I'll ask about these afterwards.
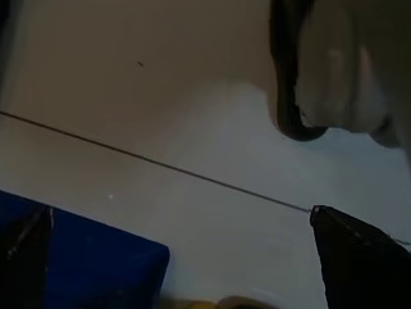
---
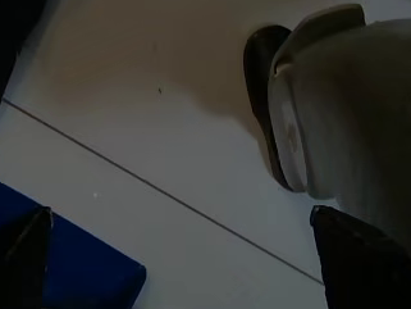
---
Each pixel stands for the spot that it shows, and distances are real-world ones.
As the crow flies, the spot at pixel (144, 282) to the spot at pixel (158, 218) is 9 centimeters.
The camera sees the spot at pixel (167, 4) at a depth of 55 centimeters.
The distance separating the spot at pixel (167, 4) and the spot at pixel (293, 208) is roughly 28 centimeters.
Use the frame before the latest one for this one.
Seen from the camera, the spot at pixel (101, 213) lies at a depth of 61 centimeters.
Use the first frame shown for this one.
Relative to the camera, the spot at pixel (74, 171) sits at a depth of 59 centimeters.
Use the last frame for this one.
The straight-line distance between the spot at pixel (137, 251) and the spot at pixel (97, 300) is 8 centimeters.
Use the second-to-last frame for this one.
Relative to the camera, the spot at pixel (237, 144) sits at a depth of 61 centimeters.
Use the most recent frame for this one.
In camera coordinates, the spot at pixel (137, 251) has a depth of 63 centimeters.
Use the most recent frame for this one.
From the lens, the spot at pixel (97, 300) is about 63 centimeters away.
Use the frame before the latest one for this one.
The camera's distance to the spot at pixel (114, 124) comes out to 58 centimeters.
